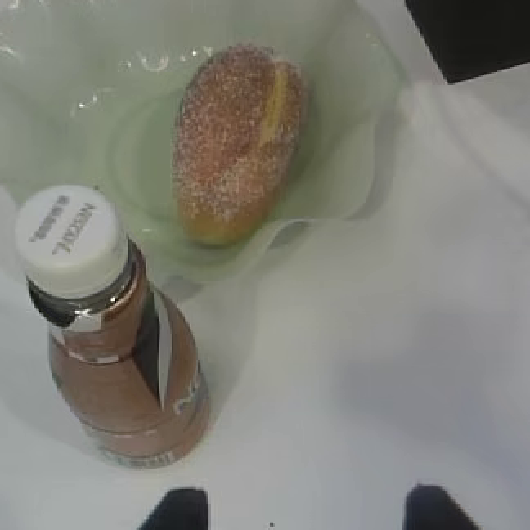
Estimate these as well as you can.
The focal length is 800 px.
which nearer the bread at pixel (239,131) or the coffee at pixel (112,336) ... coffee
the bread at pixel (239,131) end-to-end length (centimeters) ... 10.2
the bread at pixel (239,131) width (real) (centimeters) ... 5.8
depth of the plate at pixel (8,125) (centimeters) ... 40.6
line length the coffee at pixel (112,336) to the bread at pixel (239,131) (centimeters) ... 15.5
